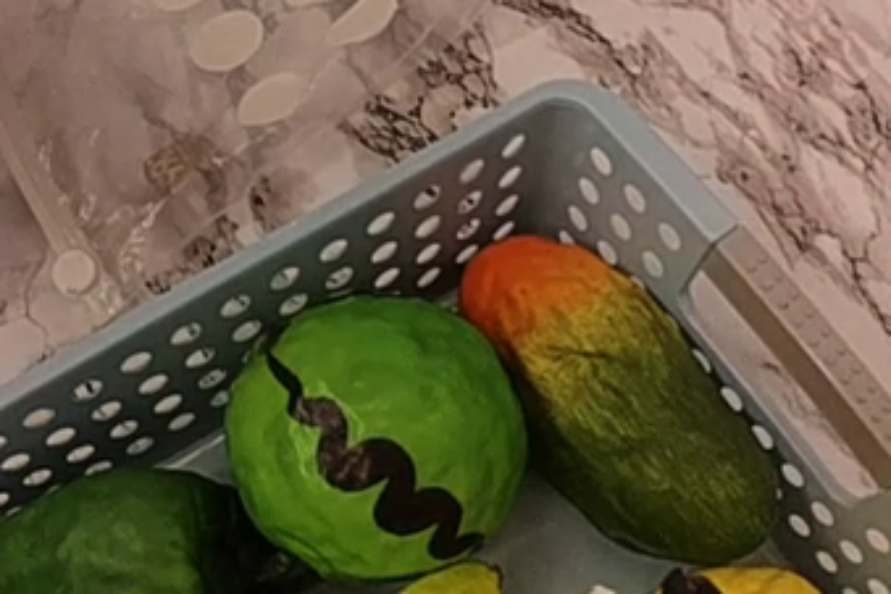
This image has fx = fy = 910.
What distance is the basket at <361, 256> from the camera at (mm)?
249 millimeters
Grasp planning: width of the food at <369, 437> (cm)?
7.4 centimeters
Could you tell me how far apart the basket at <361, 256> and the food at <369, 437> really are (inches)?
2.4 inches
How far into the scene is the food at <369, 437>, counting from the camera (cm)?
20.3 centimeters
